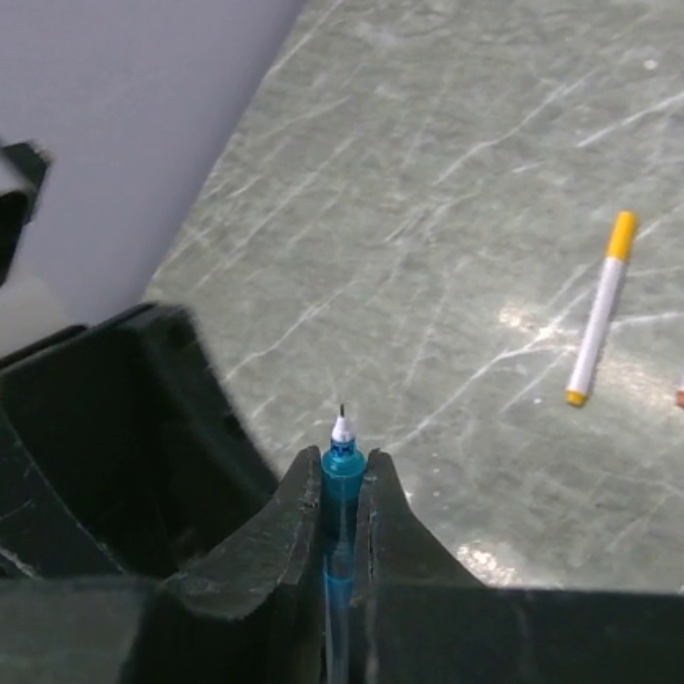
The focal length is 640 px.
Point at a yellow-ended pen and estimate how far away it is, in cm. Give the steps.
Position in the image: (619, 253)
Opposite edges: (575, 404), (630, 212)
Size in pixels = sqrt((630 - 575)^2 + (404 - 212)^2) = 200 px
True size ≈ 12.4 cm
Distance from the camera = focal length * true size / size in pixels = 640 * 12.4 / 200 = 39.7 cm
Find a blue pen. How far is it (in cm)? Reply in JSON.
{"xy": [344, 464], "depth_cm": 12.8}
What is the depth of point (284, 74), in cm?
57.4
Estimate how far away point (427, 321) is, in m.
0.45
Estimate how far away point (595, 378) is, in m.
0.39
